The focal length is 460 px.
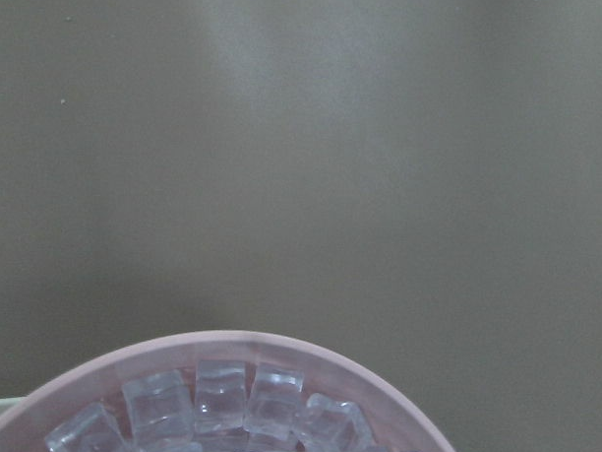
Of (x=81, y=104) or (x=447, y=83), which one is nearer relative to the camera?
(x=81, y=104)

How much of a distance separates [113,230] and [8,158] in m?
0.073

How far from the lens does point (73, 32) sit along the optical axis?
0.287m

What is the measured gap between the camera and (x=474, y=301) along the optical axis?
28.8 centimetres

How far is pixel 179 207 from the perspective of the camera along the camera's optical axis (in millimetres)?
268

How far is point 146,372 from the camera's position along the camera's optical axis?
191mm

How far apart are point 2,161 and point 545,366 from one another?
1.132 feet

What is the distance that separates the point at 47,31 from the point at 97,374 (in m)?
0.220

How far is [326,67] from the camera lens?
0.315 meters

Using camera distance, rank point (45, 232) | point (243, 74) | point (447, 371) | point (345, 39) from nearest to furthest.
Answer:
1. point (45, 232)
2. point (447, 371)
3. point (243, 74)
4. point (345, 39)

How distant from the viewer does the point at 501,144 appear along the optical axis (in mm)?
326

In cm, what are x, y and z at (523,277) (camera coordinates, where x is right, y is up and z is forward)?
(14.6, -3.3, 30.0)

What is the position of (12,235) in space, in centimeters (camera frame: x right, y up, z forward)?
(-15.6, -0.5, 24.6)

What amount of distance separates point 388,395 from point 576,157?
24.0cm

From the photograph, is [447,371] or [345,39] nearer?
[447,371]

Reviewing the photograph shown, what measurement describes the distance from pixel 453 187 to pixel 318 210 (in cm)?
9.6

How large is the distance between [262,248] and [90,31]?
0.578ft

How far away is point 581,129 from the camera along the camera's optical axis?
34.4 cm

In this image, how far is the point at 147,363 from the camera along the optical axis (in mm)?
193

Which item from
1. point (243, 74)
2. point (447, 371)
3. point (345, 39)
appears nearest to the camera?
point (447, 371)

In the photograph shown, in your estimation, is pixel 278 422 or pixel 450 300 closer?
pixel 278 422

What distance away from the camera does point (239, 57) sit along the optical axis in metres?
0.304

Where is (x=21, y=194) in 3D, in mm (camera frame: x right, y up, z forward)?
(-155, 17, 253)
